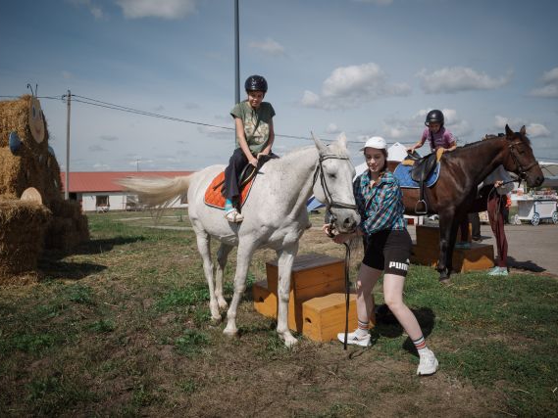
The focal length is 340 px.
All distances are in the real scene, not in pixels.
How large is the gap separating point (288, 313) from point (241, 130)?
251 cm

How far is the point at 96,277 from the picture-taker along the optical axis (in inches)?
291

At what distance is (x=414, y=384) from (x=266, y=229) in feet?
7.16

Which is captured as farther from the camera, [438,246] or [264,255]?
[264,255]

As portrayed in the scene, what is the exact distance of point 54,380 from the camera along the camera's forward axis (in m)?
3.27

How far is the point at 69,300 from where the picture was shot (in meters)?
5.66

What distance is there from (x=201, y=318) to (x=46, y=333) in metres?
1.94

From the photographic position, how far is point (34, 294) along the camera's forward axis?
20.5 feet

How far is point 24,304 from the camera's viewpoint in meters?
5.63

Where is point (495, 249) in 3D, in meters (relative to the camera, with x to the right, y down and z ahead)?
(6.42, 1.19, 10.02)

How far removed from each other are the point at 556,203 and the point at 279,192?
21.0 meters

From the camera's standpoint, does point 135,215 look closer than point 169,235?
No

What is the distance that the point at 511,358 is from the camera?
361 centimetres

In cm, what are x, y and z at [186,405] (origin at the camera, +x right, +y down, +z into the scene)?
(-81, 173, 301)

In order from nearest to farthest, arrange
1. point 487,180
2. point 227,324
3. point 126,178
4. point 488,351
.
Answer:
1. point 488,351
2. point 227,324
3. point 126,178
4. point 487,180

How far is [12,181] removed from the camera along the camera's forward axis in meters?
8.53

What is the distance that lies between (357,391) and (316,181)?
2139mm

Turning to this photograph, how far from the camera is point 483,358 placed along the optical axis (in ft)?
11.9

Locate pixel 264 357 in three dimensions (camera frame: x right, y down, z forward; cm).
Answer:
(-17, 170, 389)

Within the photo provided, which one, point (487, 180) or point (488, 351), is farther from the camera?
point (487, 180)

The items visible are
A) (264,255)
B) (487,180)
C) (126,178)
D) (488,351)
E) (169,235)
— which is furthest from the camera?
(169,235)

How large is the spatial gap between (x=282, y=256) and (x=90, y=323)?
2924 millimetres

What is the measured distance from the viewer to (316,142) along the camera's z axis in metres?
3.59
